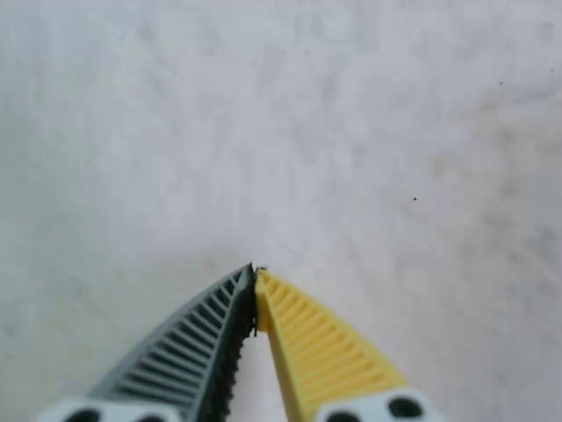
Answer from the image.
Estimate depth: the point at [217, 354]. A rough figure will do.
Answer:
9 cm or so.
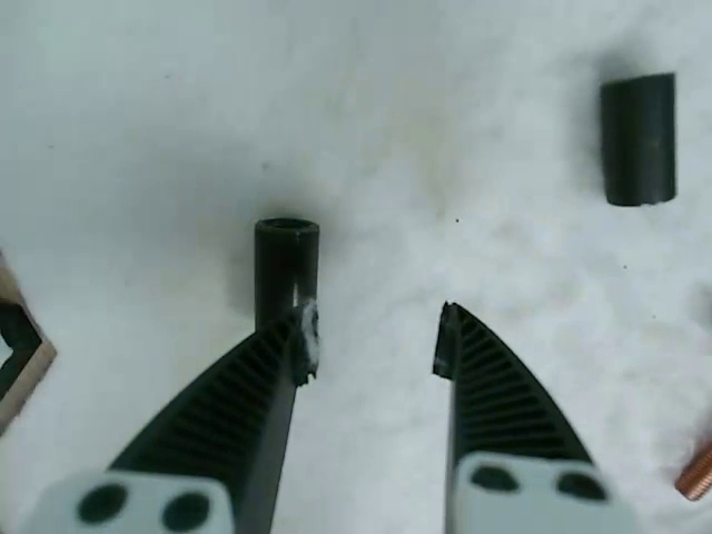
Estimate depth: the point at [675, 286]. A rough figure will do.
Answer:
17 cm or so.
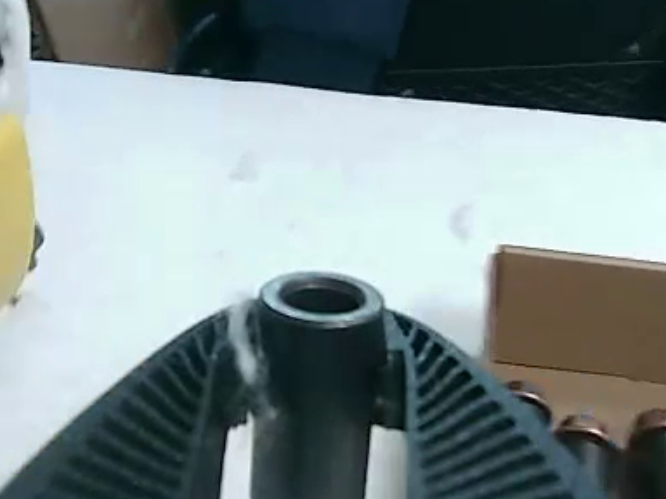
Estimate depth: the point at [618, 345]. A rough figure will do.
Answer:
26 cm or so.
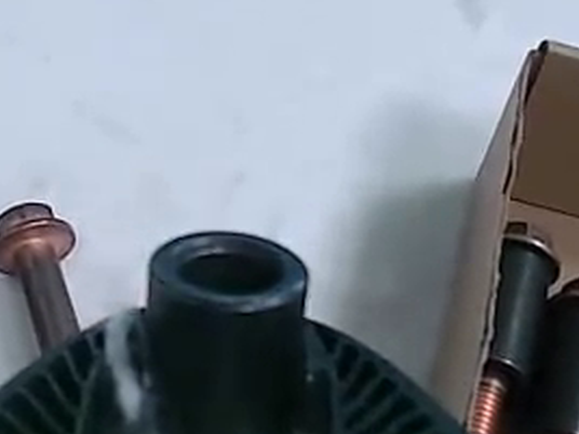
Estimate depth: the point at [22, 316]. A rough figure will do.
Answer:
21 cm or so.
